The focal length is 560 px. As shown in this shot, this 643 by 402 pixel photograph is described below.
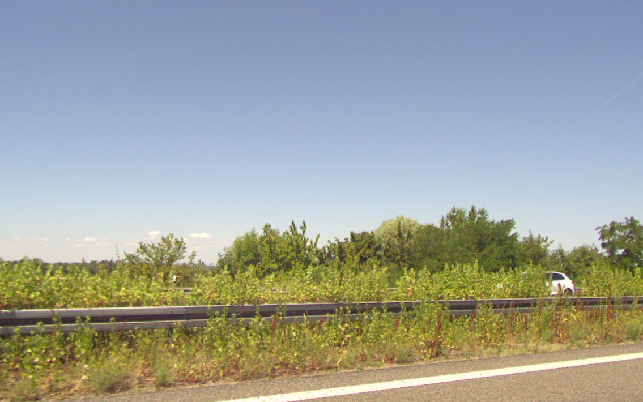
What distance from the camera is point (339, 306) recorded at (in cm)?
937

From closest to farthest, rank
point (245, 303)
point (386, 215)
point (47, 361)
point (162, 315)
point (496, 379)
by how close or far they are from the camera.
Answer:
point (47, 361) < point (496, 379) < point (162, 315) < point (245, 303) < point (386, 215)

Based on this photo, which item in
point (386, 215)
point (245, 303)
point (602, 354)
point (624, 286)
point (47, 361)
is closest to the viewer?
point (47, 361)

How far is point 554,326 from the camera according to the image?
12101 mm

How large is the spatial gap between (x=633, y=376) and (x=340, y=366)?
3.89 meters

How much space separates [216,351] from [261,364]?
626 mm

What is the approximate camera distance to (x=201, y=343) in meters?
7.54

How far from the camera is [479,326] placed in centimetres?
1003

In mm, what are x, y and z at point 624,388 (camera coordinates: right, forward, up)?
(3697, 7021, -2220)

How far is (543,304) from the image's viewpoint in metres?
11.6

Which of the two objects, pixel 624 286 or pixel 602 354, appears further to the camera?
pixel 624 286

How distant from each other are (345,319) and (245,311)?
2.01 metres

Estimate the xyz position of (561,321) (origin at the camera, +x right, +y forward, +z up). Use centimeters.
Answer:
(526, 1263, -257)

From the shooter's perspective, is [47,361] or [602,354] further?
[602,354]

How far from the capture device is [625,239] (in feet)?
200

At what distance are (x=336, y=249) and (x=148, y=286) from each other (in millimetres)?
33182

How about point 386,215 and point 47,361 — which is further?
point 386,215

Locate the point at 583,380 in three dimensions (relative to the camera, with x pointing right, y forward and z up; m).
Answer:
(3.32, 7.23, -2.20)

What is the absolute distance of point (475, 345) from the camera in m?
9.53

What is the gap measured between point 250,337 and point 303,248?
30415 millimetres

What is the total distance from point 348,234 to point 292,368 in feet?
113

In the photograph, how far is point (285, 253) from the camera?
38.4m

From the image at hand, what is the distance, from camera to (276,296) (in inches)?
339
